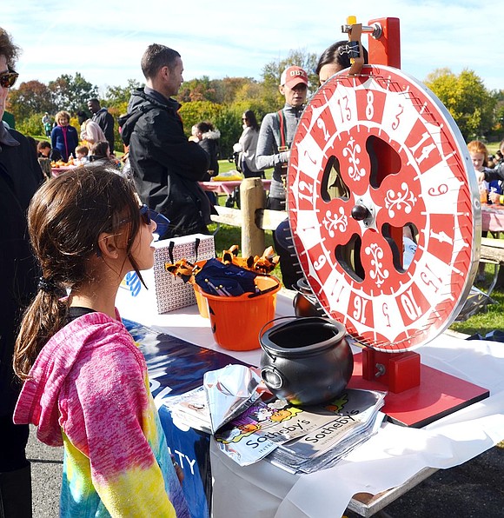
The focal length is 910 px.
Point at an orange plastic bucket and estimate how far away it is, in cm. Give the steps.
Location: (241, 315)
Opposite edges: (214, 334), (280, 286)
Size in the image = √((280 − 214)² + (334 − 286)²) = 82 px
Actual size ≈ 20.7 cm
Depth = focal length × actual size ÷ size in the image = 910 × 20.7 ÷ 82 = 229.7 cm
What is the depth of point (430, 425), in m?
1.91
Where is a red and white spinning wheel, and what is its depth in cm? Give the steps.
Location: (381, 201)
Opposite edges: (363, 68), (405, 349)
Size in the image = √((405 − 363)² + (349 − 68)²) = 284 px
Actual size ≈ 59.8 cm
Depth = focal length × actual size ÷ size in the image = 910 × 59.8 ÷ 284 = 191.6 cm
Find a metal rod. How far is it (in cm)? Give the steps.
Location: (367, 29)
Opposite edges: (341, 27), (382, 31)
Size in the image = √((382 − 341)² + (31 − 27)²) = 41 px
Actual size ≈ 8.6 cm
Depth = focal length × actual size ÷ size in the image = 910 × 8.6 ÷ 41 = 190.9 cm
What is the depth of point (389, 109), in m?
1.84
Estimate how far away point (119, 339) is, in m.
1.69
